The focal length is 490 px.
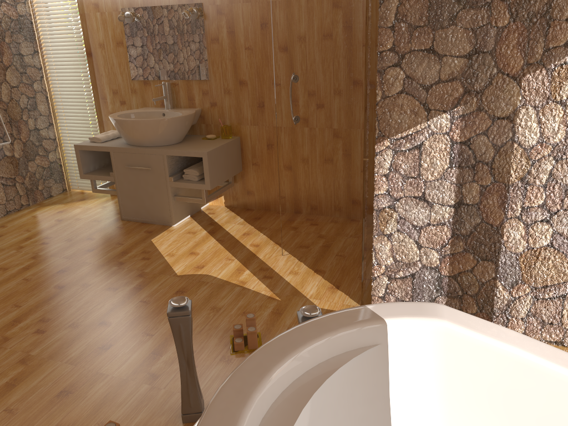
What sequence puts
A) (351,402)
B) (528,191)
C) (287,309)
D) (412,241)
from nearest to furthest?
1. (351,402)
2. (528,191)
3. (412,241)
4. (287,309)

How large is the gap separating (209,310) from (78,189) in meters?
2.66

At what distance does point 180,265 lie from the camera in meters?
2.97

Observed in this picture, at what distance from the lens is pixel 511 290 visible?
6.77 ft

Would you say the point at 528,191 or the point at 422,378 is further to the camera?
the point at 528,191

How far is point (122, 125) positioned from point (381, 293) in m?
2.17

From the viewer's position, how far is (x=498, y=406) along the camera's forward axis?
1105 millimetres

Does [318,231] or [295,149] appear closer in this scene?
[295,149]

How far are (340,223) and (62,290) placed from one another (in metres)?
1.67

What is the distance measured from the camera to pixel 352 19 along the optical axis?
108 inches

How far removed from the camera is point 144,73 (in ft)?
12.5

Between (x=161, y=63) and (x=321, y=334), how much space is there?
316 cm

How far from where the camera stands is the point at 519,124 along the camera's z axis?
6.02 feet

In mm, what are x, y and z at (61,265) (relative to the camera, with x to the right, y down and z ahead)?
(-1374, 324, 3043)

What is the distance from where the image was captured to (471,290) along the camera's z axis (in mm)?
2127

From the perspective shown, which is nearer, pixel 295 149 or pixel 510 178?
pixel 510 178

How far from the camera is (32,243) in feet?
11.1

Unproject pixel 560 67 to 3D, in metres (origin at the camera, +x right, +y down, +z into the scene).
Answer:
(0.97, -0.51, 1.73)

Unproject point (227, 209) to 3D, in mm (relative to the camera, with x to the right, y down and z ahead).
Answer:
(-448, -28, 3880)

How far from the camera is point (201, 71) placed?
3621 millimetres

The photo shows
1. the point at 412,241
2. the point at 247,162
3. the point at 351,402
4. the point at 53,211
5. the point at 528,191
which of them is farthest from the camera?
the point at 53,211

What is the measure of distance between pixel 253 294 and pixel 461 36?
1.58 metres

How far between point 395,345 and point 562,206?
1.16 m
